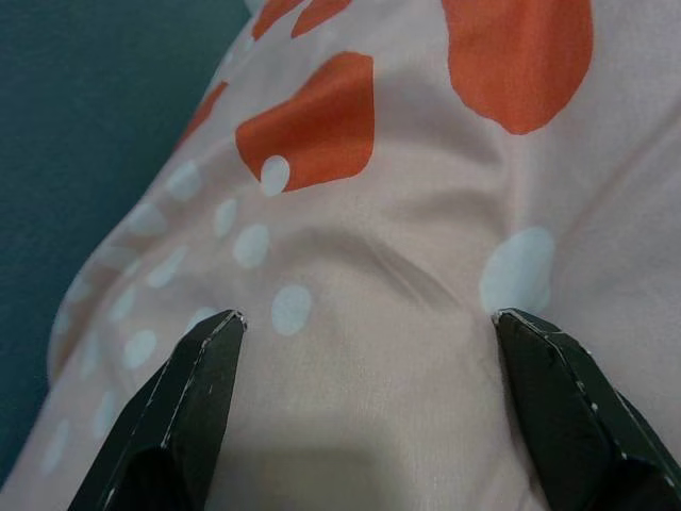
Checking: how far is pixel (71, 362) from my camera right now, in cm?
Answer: 16.5 cm
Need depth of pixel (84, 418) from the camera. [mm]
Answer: 136 mm
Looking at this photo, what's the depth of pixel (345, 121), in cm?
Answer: 12.2 cm
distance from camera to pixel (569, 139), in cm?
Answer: 10.5 cm
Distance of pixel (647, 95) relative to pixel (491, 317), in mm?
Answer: 60 mm
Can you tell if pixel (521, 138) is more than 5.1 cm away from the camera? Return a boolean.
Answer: True
